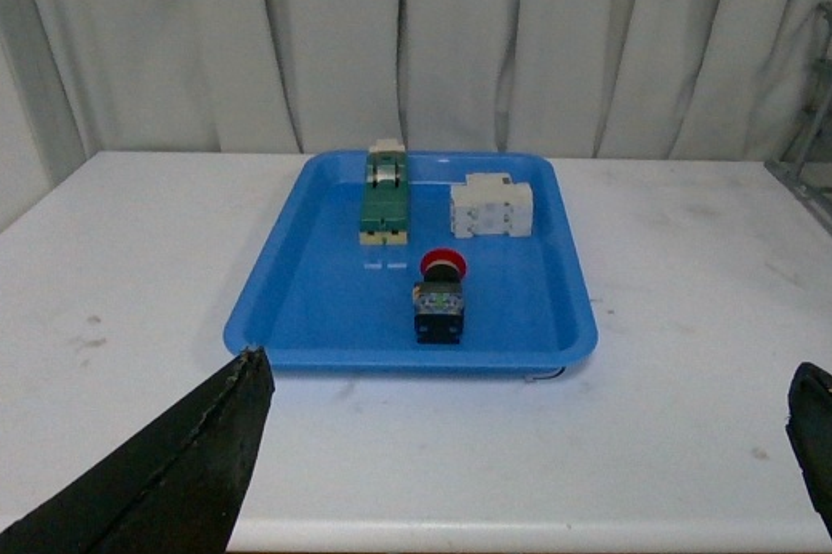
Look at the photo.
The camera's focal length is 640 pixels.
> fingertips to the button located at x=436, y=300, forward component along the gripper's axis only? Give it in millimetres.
311 mm
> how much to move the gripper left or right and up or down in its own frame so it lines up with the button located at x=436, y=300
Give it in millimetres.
28 mm left and 222 mm down
